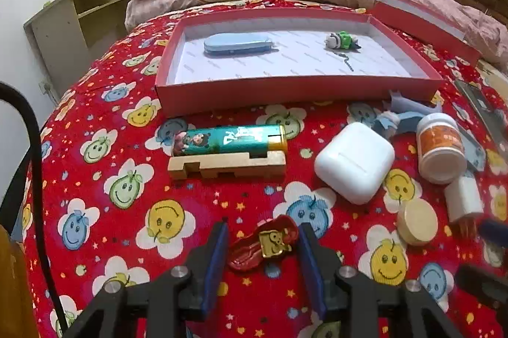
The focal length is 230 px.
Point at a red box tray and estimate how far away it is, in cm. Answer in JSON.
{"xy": [296, 90], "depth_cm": 16.7}
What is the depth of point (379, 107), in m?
0.18
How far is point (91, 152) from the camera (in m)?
0.16
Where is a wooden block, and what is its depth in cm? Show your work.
Position in the image: (227, 166)
Edges: (167, 170), (286, 162)
Span in pixels = √((286 - 167)² + (170 - 162)²) = 119 px
Actual span ≈ 7.6 cm
Distance from the camera = focal length · actual span / span in pixels = 230 · 7.6 / 119 = 14.7 cm
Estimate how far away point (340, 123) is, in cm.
17.1
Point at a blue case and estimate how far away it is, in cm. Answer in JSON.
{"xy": [237, 46], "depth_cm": 21.7}
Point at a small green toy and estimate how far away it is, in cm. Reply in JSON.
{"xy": [341, 42], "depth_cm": 22.9}
